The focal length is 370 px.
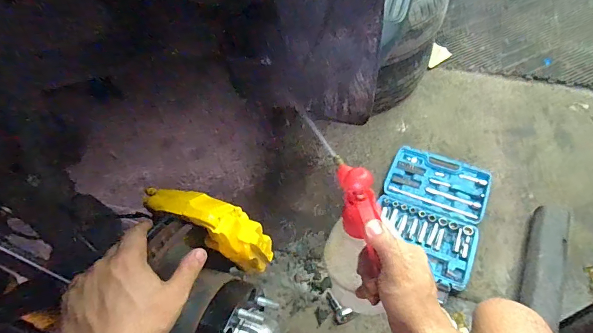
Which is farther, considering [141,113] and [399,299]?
[141,113]

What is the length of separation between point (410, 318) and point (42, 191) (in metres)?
0.556

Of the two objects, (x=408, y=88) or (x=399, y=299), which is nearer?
(x=399, y=299)

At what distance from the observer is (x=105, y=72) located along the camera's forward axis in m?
1.221

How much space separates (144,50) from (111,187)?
47.0 centimetres

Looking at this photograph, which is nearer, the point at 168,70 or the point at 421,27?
the point at 421,27

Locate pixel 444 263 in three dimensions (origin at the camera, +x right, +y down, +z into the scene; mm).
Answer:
(376, 246, 945)

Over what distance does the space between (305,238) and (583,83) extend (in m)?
1.134

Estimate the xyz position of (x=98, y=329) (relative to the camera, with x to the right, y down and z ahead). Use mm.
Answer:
(-172, 142, 323)

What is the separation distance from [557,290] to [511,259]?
13.7cm

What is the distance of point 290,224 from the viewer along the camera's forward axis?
3.559 feet

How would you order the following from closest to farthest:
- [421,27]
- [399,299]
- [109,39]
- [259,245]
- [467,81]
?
[399,299] → [259,245] → [421,27] → [109,39] → [467,81]

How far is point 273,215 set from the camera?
1109mm

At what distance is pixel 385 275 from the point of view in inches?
15.12

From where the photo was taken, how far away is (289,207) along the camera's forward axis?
3.679 feet

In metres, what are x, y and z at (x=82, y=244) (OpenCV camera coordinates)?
(-0.354, 0.130, 0.618)

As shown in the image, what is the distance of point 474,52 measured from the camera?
1.447 meters

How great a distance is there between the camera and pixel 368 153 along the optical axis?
1.230 meters

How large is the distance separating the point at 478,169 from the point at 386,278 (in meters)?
0.850

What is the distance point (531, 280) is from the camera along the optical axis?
0.879 m

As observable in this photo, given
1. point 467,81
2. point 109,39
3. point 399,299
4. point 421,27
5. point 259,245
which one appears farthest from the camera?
point 467,81

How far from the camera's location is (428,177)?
1.099 meters

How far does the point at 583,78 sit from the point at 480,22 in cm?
42.5
